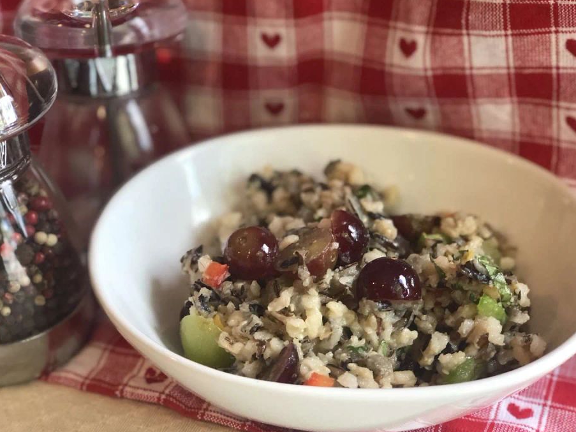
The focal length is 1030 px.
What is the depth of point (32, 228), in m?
0.34
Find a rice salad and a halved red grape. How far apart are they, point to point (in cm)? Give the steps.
Rice salad: pixel (354, 288), depth: about 33.2 cm
Halved red grape: pixel (388, 281), depth: about 31.9 cm
Difference across the image: about 1.0 cm
Depth difference = 33.2 - 31.9 = 1.3 cm
Total distance = sqrt(difference across the image^2 + depth difference^2) = sqrt(1.0^2 + 1.3^2) = 1.6 cm
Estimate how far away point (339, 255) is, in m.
0.34
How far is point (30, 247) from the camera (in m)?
0.34
